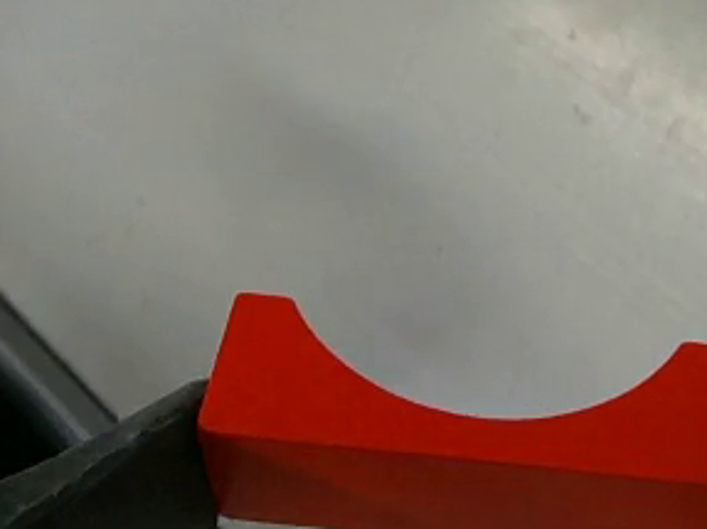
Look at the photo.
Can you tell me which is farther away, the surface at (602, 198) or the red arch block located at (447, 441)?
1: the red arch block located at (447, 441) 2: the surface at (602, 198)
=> 2
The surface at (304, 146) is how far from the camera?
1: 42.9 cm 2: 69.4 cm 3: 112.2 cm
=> 1
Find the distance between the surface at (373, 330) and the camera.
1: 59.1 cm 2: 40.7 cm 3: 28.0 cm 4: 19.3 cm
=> 2
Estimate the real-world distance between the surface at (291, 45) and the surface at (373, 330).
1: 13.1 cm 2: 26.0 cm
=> 1
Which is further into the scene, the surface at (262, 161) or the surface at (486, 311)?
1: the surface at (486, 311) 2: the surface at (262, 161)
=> 2
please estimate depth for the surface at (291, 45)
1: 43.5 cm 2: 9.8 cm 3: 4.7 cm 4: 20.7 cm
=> 1
